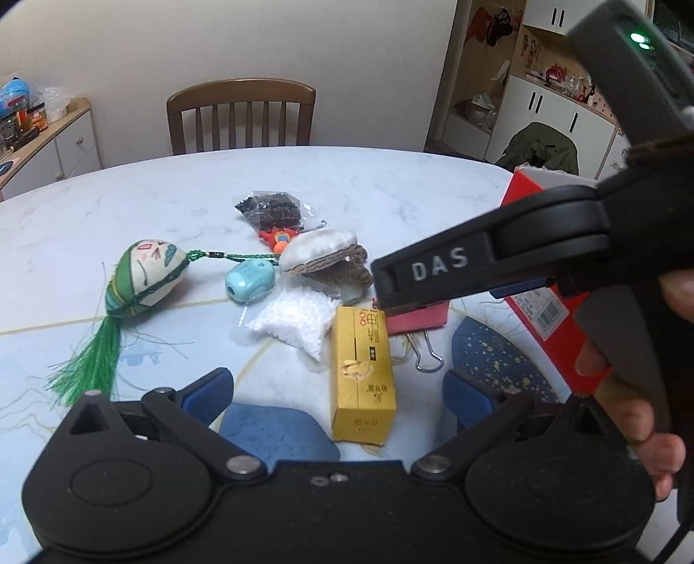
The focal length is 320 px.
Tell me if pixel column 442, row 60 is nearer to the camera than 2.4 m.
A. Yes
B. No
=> A
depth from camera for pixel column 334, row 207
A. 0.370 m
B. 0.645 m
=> A
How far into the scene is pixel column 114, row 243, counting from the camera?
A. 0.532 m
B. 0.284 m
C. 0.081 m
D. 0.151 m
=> B
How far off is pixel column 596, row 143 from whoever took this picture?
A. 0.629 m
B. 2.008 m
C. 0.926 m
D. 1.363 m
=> D
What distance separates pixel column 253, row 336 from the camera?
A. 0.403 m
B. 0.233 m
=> B
